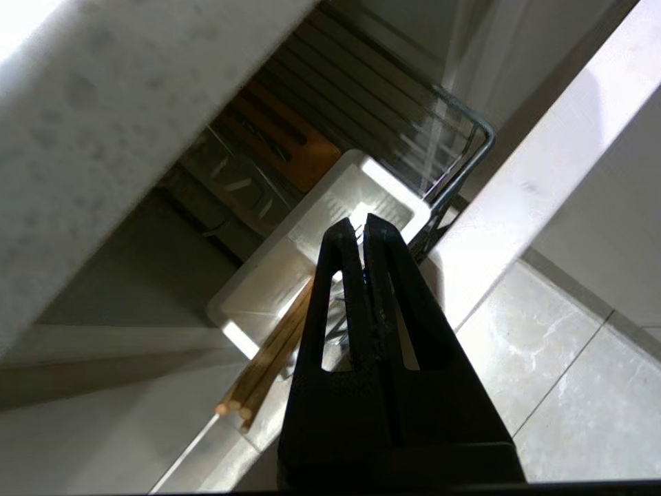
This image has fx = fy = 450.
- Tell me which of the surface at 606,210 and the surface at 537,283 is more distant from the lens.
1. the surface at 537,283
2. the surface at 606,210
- 1.
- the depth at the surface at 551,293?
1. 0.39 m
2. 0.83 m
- 2.
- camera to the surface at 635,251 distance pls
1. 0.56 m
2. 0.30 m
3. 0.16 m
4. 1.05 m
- 1.
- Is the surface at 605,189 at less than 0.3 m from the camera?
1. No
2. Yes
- 1.
